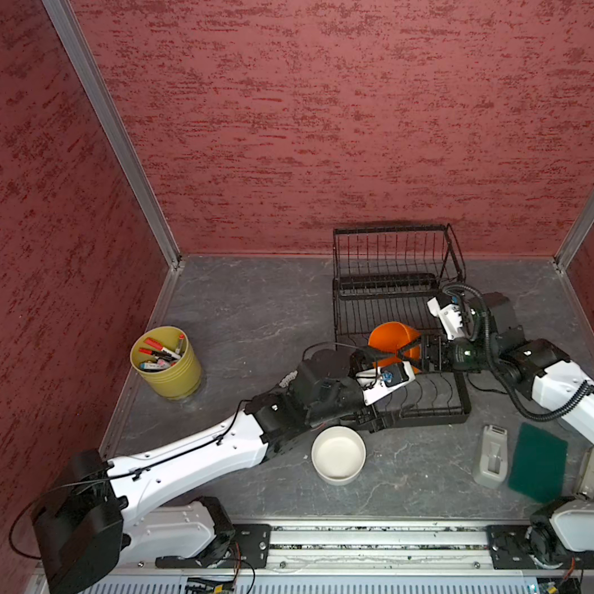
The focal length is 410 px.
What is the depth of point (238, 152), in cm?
100.3
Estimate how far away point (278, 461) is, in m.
0.854
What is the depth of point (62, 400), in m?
0.795
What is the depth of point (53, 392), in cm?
77.4
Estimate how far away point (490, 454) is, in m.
0.837
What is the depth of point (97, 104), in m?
0.889
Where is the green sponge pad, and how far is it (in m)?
(538, 466), 0.852 m
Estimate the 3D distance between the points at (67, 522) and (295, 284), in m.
0.805
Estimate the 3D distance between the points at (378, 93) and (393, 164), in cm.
18.1
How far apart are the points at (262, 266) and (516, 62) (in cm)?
81.4
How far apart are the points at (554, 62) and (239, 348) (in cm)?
95.6
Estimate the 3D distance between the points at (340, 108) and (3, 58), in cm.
59.6
